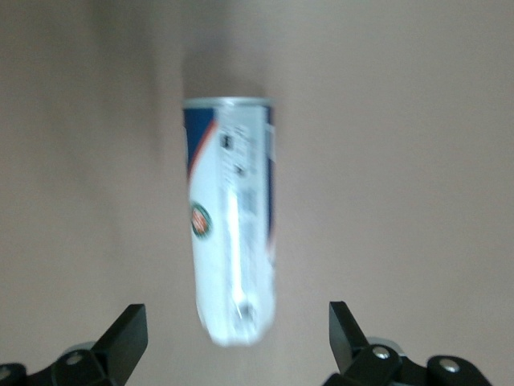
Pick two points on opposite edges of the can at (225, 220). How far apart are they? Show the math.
Actual span: about 6.7 cm
Edge pixels: (190, 223), (273, 218)
Span in pixels = sqrt((273 - 190)^2 + (223 - 218)^2) = 83 px
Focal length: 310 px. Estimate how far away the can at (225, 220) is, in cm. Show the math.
Depth = focal length * actual span / span in pixels = 310 * 6.7 / 83 = 25.0 cm
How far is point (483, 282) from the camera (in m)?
0.35
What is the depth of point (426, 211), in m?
0.33
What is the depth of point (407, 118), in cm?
30.3
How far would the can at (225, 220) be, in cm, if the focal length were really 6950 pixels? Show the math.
Depth = focal length * actual span / span in pixels = 6950 * 6.7 / 83 = 561.0 cm
